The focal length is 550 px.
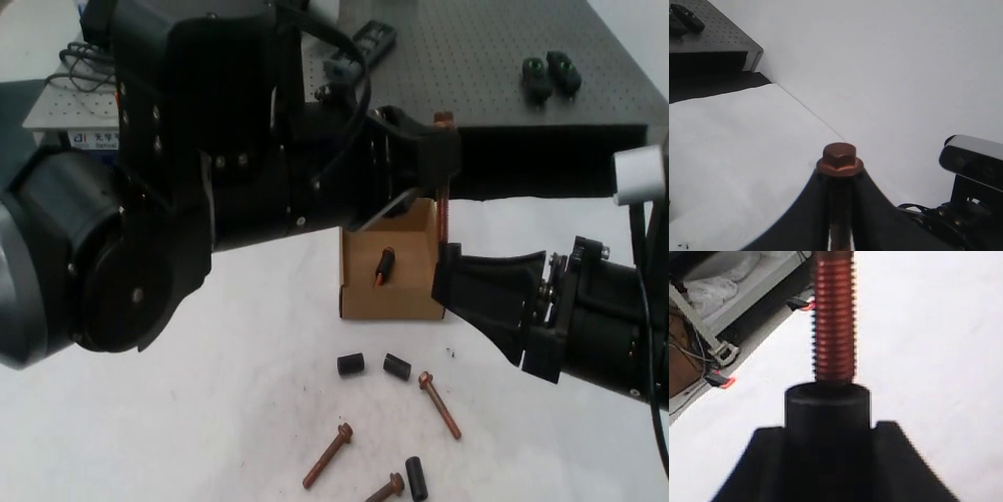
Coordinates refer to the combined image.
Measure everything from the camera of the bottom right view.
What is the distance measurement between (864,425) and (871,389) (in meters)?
0.480

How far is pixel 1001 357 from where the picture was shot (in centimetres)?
51.8

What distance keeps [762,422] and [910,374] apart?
0.185 metres

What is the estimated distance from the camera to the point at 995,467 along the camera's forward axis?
0.433m

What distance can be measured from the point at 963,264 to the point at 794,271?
6.958ft

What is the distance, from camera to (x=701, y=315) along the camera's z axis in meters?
2.548

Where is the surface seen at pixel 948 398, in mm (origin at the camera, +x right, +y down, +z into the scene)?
(103, 19, 514)

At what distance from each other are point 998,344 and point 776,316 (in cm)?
206.2

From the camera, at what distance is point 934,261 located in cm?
72.1

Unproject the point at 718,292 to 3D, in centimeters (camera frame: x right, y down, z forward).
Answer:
(-56.0, -39.7, 259.5)

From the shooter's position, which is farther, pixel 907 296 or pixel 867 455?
pixel 907 296

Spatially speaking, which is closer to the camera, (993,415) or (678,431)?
(993,415)

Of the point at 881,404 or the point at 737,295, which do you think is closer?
the point at 881,404

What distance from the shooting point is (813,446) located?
105mm

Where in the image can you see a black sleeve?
(829, 474)

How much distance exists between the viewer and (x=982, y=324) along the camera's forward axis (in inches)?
22.33

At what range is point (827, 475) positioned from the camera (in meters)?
0.106

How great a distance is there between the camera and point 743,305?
99.24 inches
